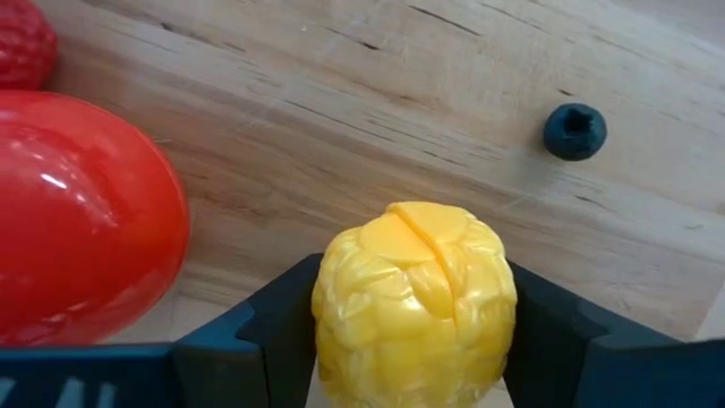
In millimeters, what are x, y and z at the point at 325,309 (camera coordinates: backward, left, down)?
(-79, 10, 23)

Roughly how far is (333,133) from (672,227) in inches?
4.39

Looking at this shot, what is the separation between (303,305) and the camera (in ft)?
0.259

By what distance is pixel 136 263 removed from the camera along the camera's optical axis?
0.231 ft

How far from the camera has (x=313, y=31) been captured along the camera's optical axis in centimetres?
9.5

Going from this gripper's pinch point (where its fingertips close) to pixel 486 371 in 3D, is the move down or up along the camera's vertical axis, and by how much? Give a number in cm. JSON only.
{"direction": "down", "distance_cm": 1.7}

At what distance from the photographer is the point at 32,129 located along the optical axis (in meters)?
0.063

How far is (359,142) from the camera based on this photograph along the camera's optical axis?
10.2 cm

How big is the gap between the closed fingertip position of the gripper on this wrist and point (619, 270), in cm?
7.1

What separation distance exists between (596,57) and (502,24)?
1.16 inches

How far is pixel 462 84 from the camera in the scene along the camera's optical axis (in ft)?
0.333

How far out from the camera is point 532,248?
114 millimetres

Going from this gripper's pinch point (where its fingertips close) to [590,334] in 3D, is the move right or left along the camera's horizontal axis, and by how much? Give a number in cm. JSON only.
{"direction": "right", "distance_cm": 2.7}

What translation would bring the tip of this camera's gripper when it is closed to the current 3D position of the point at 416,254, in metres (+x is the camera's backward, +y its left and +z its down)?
(0.030, 0.001, -0.008)

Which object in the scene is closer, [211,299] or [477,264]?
[477,264]

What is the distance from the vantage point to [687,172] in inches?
4.47

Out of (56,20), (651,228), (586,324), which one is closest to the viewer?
(586,324)

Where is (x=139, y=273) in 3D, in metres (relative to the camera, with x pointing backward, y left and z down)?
(-0.071, 0.045, 0.013)

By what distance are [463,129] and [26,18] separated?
104 millimetres

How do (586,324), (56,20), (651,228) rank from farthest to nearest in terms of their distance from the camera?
(651,228), (56,20), (586,324)

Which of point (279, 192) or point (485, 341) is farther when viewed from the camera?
point (279, 192)

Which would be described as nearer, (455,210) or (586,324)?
(586,324)

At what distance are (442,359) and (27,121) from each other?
88 millimetres

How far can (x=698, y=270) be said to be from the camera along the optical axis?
121 mm

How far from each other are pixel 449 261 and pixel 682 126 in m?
0.092

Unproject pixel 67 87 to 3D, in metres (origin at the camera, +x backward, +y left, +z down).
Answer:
(-0.093, 0.077, -0.030)

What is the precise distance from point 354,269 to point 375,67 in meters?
0.054
